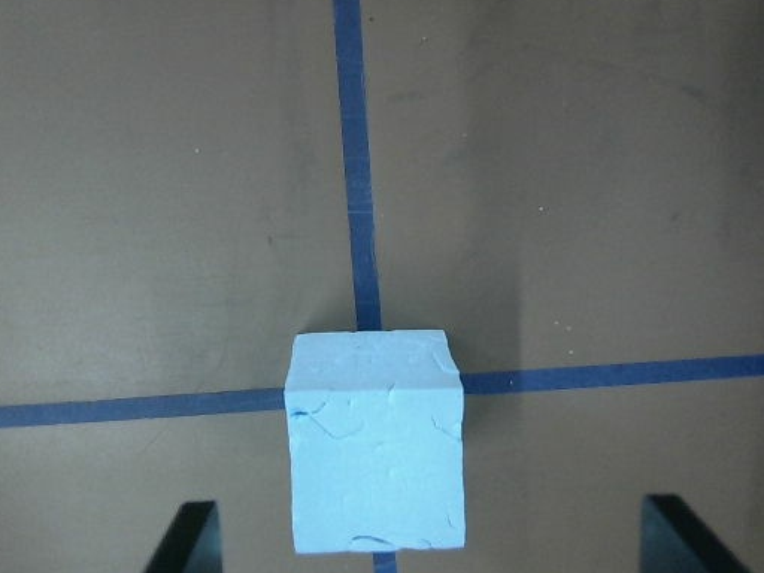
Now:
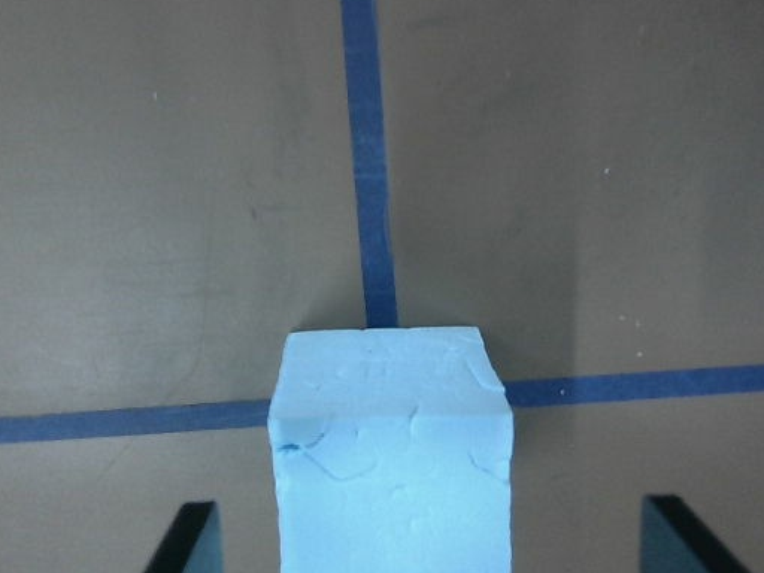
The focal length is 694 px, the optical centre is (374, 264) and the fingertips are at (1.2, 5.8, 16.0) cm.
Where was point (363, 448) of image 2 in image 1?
[354, 414]
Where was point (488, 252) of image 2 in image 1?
[451, 272]
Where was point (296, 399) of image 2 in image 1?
[303, 379]
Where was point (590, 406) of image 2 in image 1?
[533, 394]
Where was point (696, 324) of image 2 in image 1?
[614, 328]
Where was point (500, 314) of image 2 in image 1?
[462, 320]
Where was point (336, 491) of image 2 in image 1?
[333, 447]
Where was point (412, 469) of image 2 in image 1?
[390, 429]
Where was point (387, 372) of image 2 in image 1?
[372, 361]
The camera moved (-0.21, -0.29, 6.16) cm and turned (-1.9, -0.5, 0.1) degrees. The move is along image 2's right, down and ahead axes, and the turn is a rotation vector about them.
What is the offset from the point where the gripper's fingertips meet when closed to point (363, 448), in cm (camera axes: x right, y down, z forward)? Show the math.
Match in image 1: (354, 414)
Lens distortion: small
Corrected for the turn = (354, 414) rotated by (1.9, 0.5, -0.1) degrees = (360, 390)
Parallax in y = 390 - 448 = -58 px
Pixels from centre = 390 - 264 = 126 px
Depth = (focal length * move down - pixels from centre * move ahead) / parallax = (694 * (-0.29) - 126 * 6.16) / (-58) = (-201.26 - 776.16) / (-58) = -977.42 / (-58) = 16.9 cm
Right of the camera = (x - centre x) * depth / focal length = (363 - 374) * 16.9 / 694 = -0.3 cm
Down from the camera = (y - centre y) * depth / focal length = (448 - 264) * 16.9 / 694 = 4.5 cm
Offset = (right, down, depth) - fingertips = (-0.3, 4.5, 16.9) - (1.2, 5.8, 16.0) = (-1.5, -1.3, 0.9) cm
Would the fingertips close on that exact spot? maybe
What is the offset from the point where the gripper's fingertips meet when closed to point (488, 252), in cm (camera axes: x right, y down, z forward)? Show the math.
Match in image 1: (451, 272)
Lens distortion: small
Corrected for the turn = (451, 272) rotated by (1.9, 0.5, -0.1) degrees = (457, 249)
Parallax in x = 457 - 488 = -31 px
Pixels from centre = 457 - 374 = 83 px
Depth = (focal length * move right - pixels from centre * move ahead) / parallax = (694 * (-0.21) - 83 * 6.16) / (-31) = (-145.74 - 511.28) / (-31) = -657.02 / (-31) = 21.2 cm
Right of the camera = (x - centre x) * depth / focal length = (488 - 374) * 21.2 / 694 = 3.5 cm
Down from the camera = (y - centre y) * depth / focal length = (252 - 264) * 21.2 / 694 = -0.4 cm
Offset = (right, down, depth) - fingertips = (3.5, -0.4, 21.2) - (1.2, 5.8, 16.0) = (2.3, -6.2, 5.2) cm
Would the fingertips close on that exact spot? no
